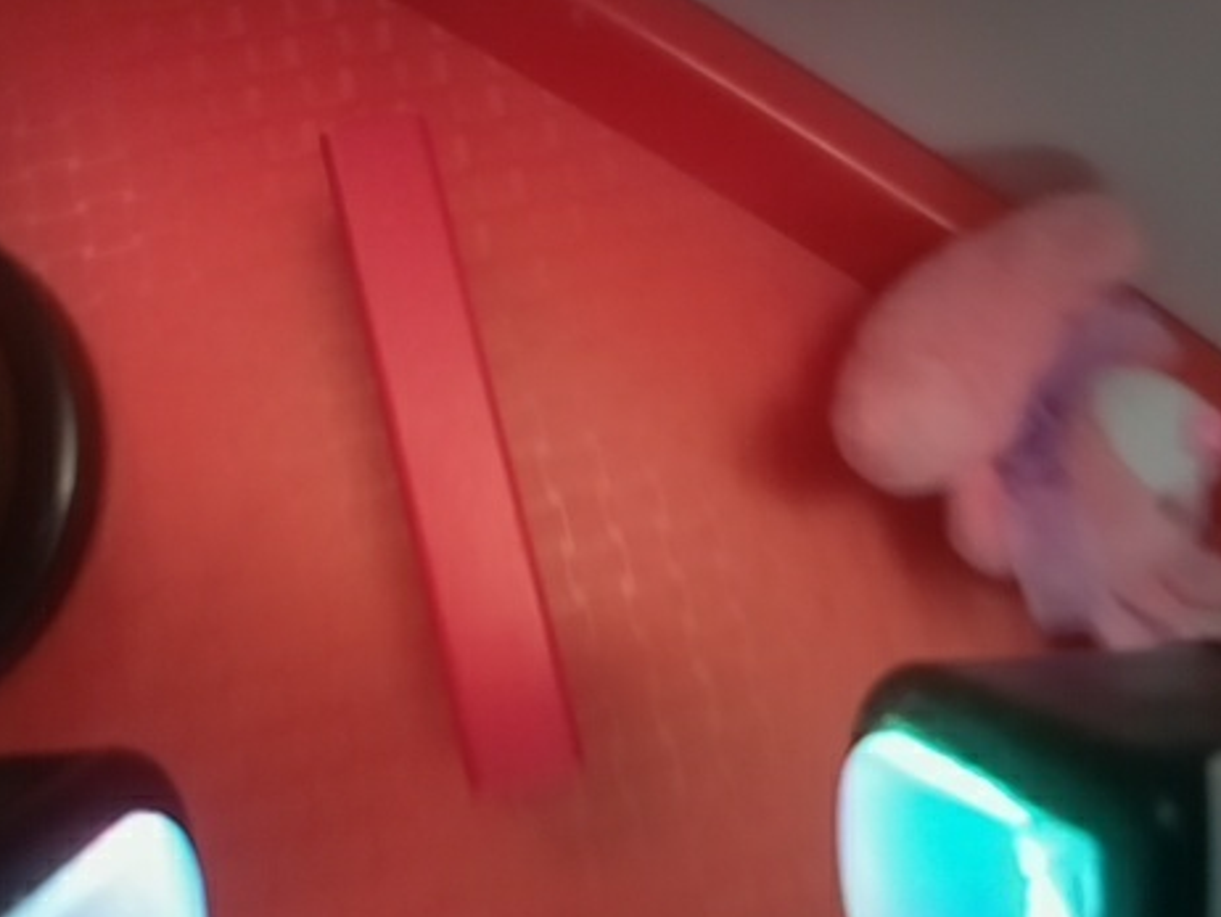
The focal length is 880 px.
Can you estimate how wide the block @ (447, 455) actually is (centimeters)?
Maybe 1.3 cm.
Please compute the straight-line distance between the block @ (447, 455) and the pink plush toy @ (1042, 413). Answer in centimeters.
I'd say 8.7 cm.
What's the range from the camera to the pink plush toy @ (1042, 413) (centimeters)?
Close to 12.5 cm.
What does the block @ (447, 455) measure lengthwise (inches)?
I'd put the block @ (447, 455) at 3.5 in.
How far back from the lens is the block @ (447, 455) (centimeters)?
It's 11.1 cm away.
